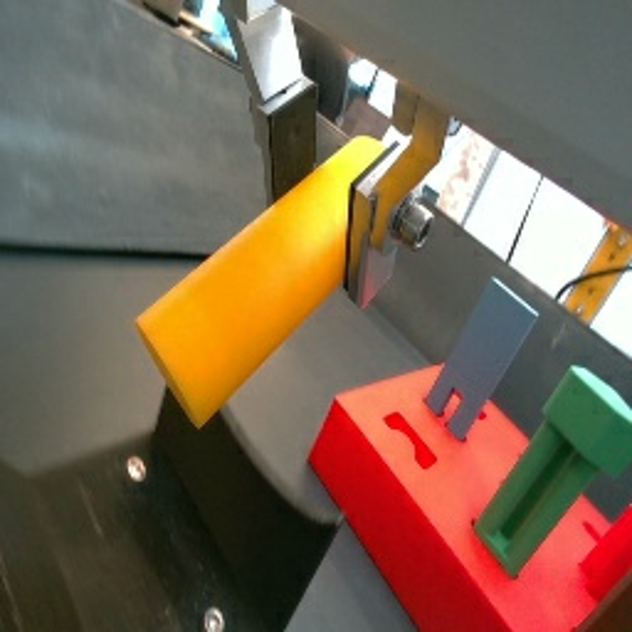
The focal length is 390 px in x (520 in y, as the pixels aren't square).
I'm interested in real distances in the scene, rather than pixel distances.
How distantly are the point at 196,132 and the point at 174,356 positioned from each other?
0.40m

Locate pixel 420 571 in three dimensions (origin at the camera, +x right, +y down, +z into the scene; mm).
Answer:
(71, 121, 242)

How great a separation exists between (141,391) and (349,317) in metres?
0.33

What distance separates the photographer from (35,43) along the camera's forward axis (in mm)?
331

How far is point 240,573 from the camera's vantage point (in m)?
0.20

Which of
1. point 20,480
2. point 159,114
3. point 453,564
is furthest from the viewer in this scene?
point 159,114

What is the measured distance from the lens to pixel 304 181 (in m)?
0.14

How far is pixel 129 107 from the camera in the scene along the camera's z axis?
39.3cm

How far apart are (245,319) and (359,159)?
6.7 centimetres

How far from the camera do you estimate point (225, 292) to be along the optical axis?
4.57 inches

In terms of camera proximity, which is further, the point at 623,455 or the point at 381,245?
the point at 623,455

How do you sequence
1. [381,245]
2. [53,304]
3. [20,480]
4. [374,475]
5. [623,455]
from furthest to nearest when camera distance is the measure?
[53,304] → [374,475] → [623,455] → [20,480] → [381,245]

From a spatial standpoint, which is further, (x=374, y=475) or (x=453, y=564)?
(x=374, y=475)

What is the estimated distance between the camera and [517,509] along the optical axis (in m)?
0.25

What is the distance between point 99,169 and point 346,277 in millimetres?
318

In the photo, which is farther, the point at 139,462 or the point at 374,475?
the point at 374,475

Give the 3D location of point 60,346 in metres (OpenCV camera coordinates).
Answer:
(-0.169, 0.016, 0.261)

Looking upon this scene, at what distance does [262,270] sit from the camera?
0.12 metres

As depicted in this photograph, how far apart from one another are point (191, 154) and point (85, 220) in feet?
0.48

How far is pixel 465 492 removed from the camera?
10.98 inches

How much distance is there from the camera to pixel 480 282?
1.777ft

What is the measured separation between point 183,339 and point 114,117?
346 millimetres

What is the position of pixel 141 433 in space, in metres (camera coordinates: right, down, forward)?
(-0.103, 0.054, 0.236)
